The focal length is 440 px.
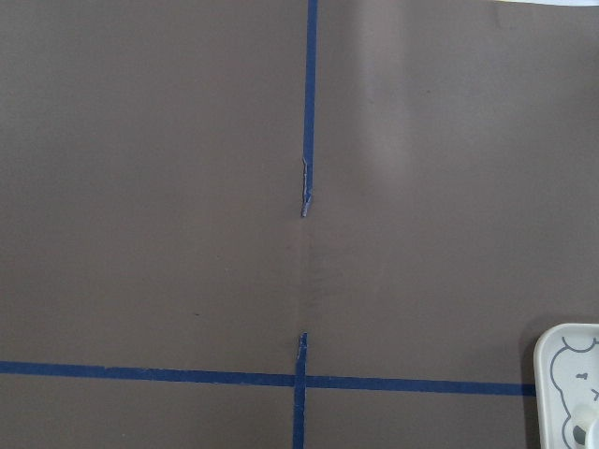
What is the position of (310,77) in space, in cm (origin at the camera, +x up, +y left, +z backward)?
(15.4, -1.1, -44.6)

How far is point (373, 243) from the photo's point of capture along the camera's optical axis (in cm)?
40.8

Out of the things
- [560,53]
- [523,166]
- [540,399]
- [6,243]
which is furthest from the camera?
[560,53]

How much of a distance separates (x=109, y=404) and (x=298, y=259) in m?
0.204

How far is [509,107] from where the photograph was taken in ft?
1.459

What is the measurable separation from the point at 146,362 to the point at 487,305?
0.308m

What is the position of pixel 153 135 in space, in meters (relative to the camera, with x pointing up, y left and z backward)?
(0.090, 0.144, -0.427)

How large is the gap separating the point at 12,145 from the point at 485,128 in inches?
18.35

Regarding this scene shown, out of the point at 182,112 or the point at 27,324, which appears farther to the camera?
the point at 182,112

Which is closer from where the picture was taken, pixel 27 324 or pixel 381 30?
pixel 27 324

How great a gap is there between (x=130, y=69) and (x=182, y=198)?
5.91 inches

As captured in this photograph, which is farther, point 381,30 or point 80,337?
point 381,30

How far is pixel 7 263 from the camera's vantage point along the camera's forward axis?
0.395 m

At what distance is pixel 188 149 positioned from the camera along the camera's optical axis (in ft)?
1.393

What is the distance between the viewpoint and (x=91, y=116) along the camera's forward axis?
1.410 ft

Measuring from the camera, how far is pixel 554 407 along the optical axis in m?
0.375

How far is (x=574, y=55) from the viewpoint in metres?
0.461

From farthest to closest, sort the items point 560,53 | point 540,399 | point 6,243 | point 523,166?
point 560,53 > point 523,166 > point 6,243 > point 540,399

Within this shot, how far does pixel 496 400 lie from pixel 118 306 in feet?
1.124

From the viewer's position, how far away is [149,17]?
0.458m

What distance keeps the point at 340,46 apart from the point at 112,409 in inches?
16.06

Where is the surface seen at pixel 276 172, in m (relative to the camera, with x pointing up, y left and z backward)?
(0.053, 0.023, -0.421)

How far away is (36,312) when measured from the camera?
38.5 centimetres
